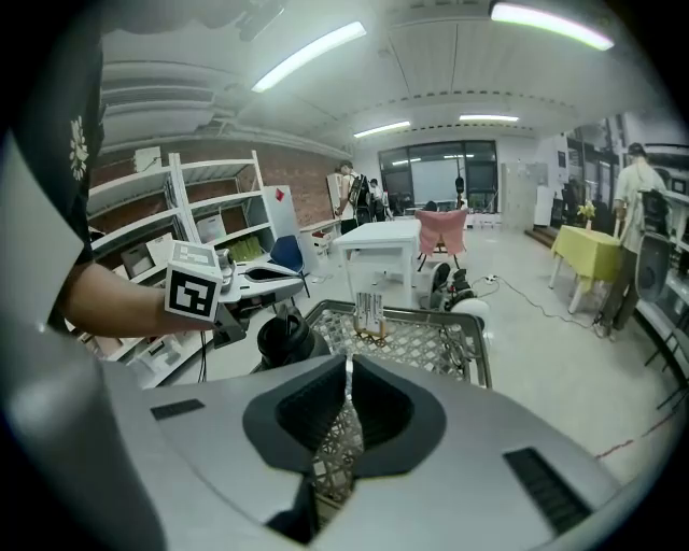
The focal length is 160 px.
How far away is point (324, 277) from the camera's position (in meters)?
2.562

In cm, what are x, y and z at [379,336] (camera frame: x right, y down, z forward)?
(9.6, 19.0, 48.2)

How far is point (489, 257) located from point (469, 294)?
1.840 m

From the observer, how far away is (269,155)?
2.379m

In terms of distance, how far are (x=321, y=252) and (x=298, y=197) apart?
1.309 meters

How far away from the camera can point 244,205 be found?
6.682ft

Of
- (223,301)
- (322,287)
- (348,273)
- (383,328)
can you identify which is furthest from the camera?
(322,287)

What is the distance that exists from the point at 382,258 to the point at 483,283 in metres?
1.362

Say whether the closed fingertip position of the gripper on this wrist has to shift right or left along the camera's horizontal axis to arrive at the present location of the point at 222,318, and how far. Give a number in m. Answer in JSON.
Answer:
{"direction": "left", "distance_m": 0.161}

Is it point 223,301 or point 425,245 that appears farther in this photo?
point 425,245

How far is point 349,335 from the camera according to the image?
20.69 inches

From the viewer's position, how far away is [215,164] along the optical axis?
47.89 inches

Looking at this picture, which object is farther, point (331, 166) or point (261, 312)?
point (331, 166)

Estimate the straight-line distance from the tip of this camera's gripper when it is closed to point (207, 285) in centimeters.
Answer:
16.5

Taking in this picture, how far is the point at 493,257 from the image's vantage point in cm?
206.4

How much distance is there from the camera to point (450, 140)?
3115 millimetres

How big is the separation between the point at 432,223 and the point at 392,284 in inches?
34.73

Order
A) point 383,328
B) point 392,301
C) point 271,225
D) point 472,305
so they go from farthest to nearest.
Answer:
point 271,225, point 392,301, point 472,305, point 383,328

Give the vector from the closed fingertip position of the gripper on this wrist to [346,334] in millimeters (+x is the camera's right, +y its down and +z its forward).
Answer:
(-1, 146, 424)

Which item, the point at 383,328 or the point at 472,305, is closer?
the point at 383,328

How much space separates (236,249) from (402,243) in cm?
193.2

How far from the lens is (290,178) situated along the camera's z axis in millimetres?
2873

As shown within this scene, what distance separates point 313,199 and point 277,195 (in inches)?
66.92

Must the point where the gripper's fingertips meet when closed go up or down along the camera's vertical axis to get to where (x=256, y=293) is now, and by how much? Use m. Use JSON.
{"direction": "up", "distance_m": 0.029}

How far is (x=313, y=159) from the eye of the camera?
11.112 ft

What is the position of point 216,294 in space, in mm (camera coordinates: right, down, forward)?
(-155, 22, 159)

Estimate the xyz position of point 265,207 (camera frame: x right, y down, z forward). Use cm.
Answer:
(-105.0, -86.3, 182.7)
